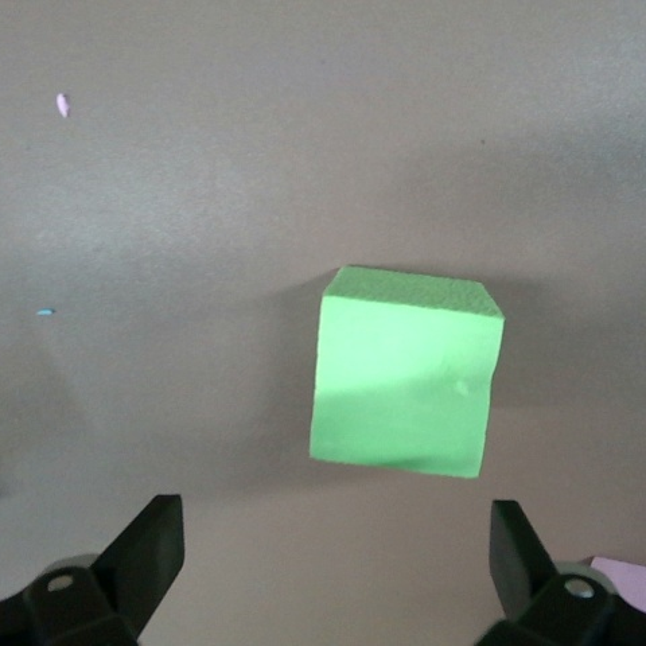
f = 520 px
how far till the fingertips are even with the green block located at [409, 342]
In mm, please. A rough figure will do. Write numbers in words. fourteen millimetres
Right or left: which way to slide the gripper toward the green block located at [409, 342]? right
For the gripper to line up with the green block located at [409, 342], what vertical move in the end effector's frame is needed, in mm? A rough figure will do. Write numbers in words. up by fifty-seven millimetres
